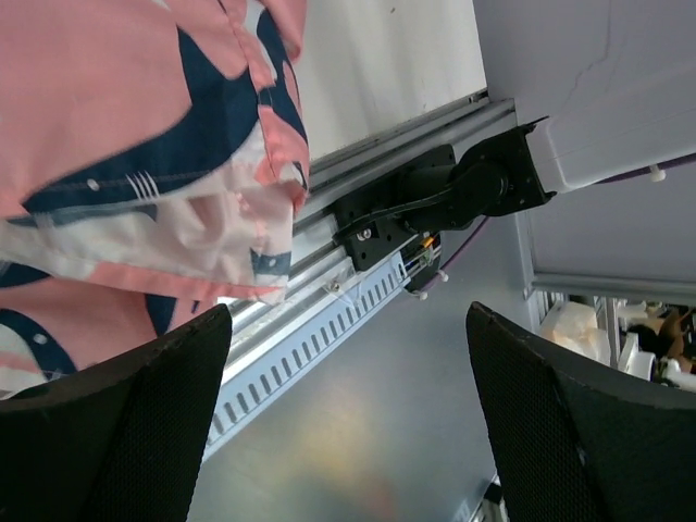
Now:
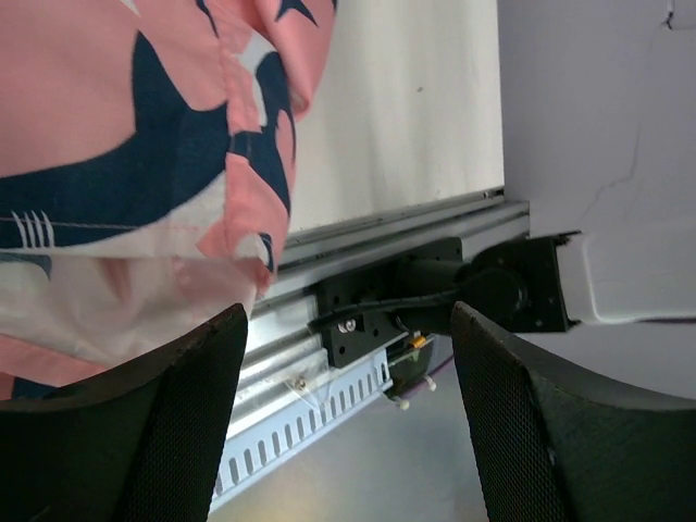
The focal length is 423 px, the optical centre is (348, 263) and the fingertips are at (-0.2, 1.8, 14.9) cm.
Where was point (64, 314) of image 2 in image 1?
[168, 245]
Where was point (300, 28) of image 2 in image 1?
out of view
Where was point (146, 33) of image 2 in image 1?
[183, 26]
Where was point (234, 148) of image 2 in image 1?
[261, 102]
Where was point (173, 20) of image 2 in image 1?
[194, 7]
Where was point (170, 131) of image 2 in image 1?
[216, 98]
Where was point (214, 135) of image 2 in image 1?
[246, 95]
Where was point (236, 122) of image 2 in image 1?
[258, 81]
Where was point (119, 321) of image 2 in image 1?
[207, 243]
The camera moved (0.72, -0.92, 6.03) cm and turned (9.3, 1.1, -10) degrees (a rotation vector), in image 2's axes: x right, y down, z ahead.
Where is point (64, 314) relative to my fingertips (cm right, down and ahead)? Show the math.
In image 1: (168, 245)
Lens distortion: small
With the camera's turn undone = (168, 245) rotated by (-9.3, -1.1, 10) degrees = (158, 282)
Shift in x = 158 - 64 = 94 px
Pixels from centre = 158 - 348 = -190 px
Depth = (focal length × move right - pixels from centre × move ahead) / shift = (423 × 0.72 - (-190) × 6.03) / 94 = (304.56 - (-1145.7)) / 94 = 1450.26 / 94 = 15.4 cm
Right of the camera = (x - centre x) × depth / focal length = (64 - 348) × 15.4 / 423 = -10.3 cm
Down from the camera = (y - centre y) × depth / focal length = (314 - 263) × 15.4 / 423 = 1.9 cm
Offset = (right, down, depth) - fingertips = (-10.3, 1.9, 15.4) - (-0.2, 1.8, 14.9) = (-10.1, 0.1, 0.5) cm
Between the fingers? no
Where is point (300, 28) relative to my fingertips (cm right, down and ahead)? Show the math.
In image 1: out of view, so can't triangulate
Estimated depth ≈ 23.5 cm
Right of the camera = (x - centre x) × depth / focal length = (300 - 348) × 23.5 / 423 = -2.7 cm
Down from the camera = (y - centre y) × depth / focal length = (28 - 263) × 23.5 / 423 = -13.1 cm
Offset = (right, down, depth) - fingertips = (-2.7, -13.1, 23.5) - (-0.2, 1.8, 14.9) = (-2.5, -14.9, 8.6) cm
Between the fingers? no
